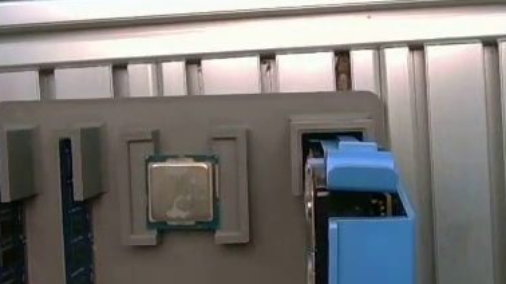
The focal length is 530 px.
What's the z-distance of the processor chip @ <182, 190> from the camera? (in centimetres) 26.3 centimetres
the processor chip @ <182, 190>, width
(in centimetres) 3.5 centimetres
